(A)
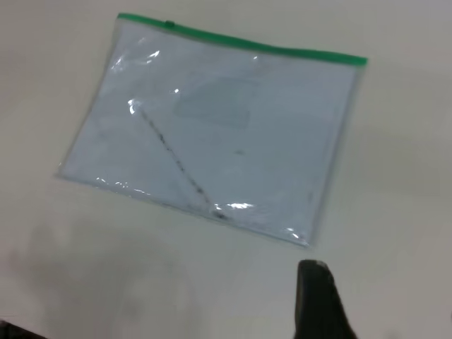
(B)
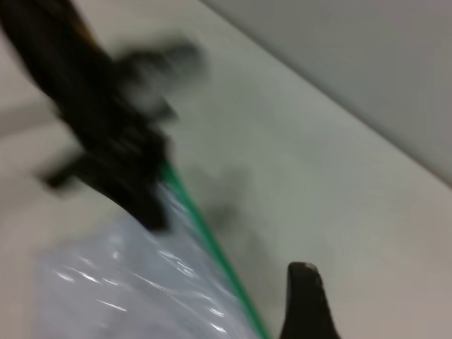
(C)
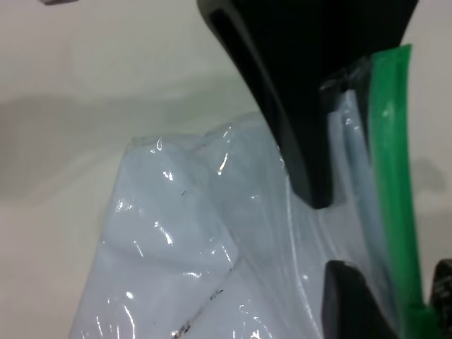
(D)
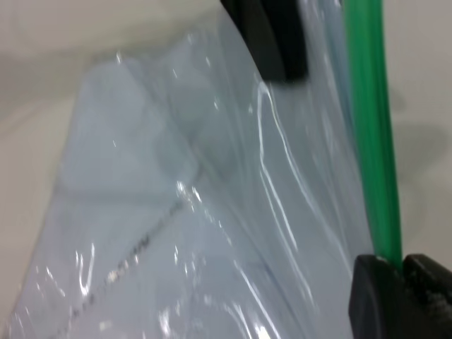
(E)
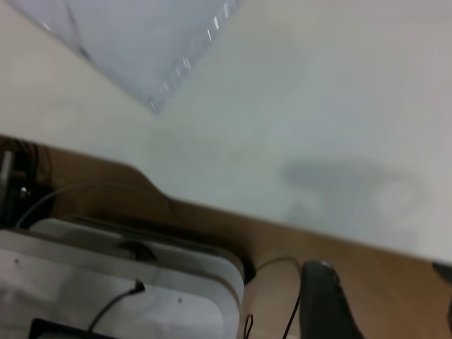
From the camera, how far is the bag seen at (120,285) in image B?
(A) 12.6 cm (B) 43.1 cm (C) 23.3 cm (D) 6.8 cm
(B)
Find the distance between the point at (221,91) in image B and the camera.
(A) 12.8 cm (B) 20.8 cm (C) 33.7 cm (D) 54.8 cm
(D)
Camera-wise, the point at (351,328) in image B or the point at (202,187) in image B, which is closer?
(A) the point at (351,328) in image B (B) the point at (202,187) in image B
(A)
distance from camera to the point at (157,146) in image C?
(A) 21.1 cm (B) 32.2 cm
(B)
